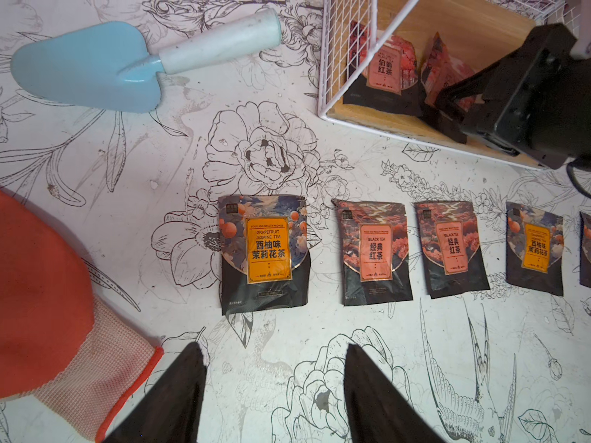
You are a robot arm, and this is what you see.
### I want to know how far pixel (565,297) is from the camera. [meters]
0.320m or so.

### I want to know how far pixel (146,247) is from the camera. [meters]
0.181m or so.

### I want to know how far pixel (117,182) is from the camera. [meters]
0.180m or so.

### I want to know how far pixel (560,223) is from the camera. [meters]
0.326m or so.

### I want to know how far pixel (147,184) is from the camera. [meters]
0.187m or so.

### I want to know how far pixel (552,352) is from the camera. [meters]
0.302m or so.

